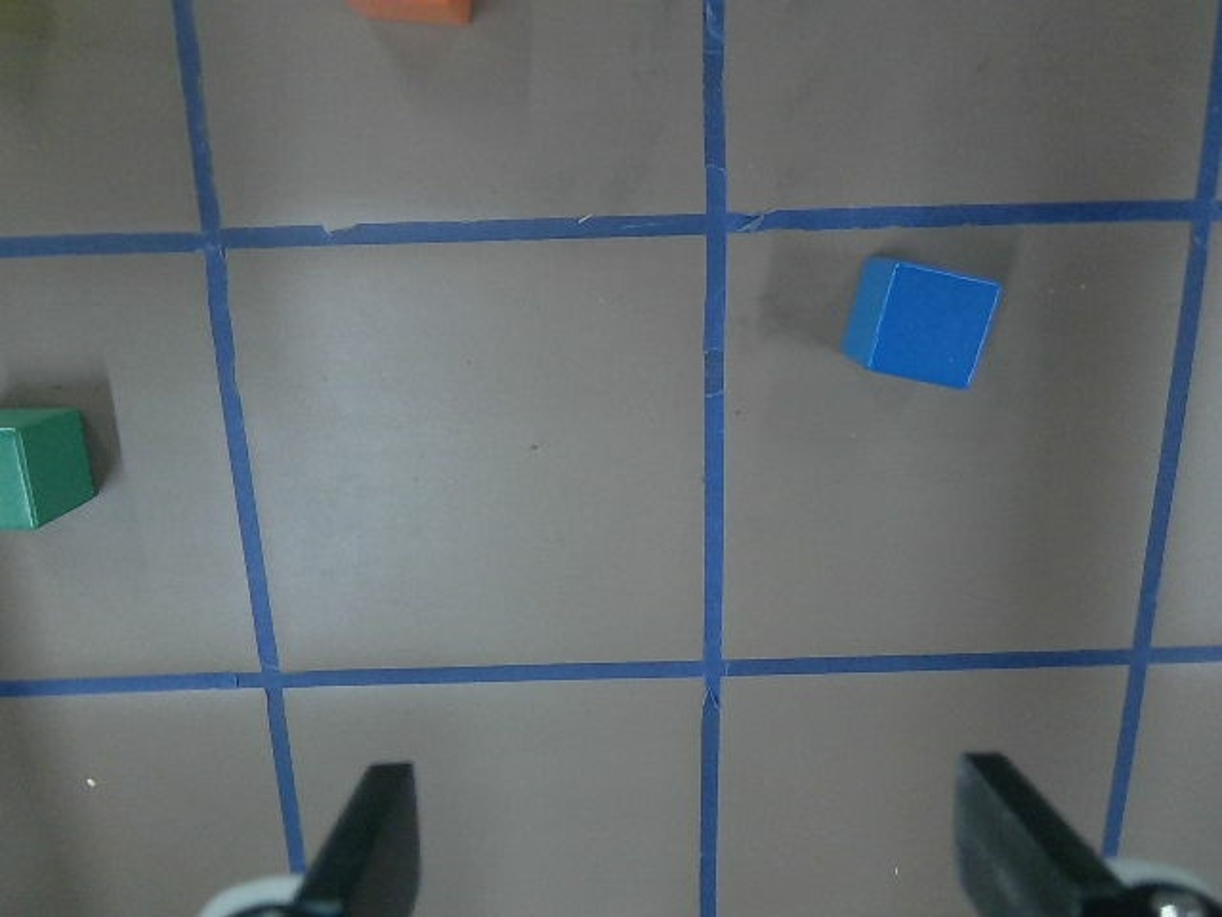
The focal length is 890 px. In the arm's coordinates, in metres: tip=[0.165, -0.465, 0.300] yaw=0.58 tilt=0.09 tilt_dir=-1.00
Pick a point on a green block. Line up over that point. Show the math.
Green block: at (44, 459)
Spot straight below the gripper: (639, 453)
Offset right in the picture ~ -0.287 m
Offset up in the picture ~ 0.010 m
Picture right, in the arm's axes = (cos(yaw), sin(yaw)) = (cos(0.58), sin(0.58)) = (0.836, 0.548)
Picture up, in the arm's axes = (-sin(yaw), cos(yaw)) = (-0.548, 0.836)
Move = offset right * picture right + offset up * picture up = -0.287 * (0.836, 0.548) + 0.010 * (-0.548, 0.836) = (-0.245, -0.149) m
New position = tip + move = (0.165, -0.465) + (-0.245, -0.149) = (-0.080, -0.614) m
Distance to move = sqrt((-0.245)**2 + (-0.149)**2) = 0.287 m
Lined up to begin with (within 0.02 m)? 0.287 >= 0.02, so no
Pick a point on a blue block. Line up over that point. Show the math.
Blue block: at (919, 325)
Spot straight below the gripper: (639, 453)
Offset right in the picture ~ 0.123 m
Offset up in the picture ~ 0.066 m
Picture right, in the arm's axes = (cos(yaw), sin(yaw)) = (cos(0.58), sin(0.58)) = (0.836, 0.548)
Picture up, in the arm's axes = (-sin(yaw), cos(yaw)) = (-0.548, 0.836)
Move = offset right * picture right + offset up * picture up = 0.123 * (0.836, 0.548) + 0.066 * (-0.548, 0.836) = (0.067, 0.123) m
New position = tip + move = (0.165, -0.465) + (0.067, 0.123) = (0.232, -0.342) m
Distance to move = sqrt(0.067**2 + 0.123**2) = 0.140 m
Lined up to begin with (within 0.02 m)? 0.140 >= 0.02, so no
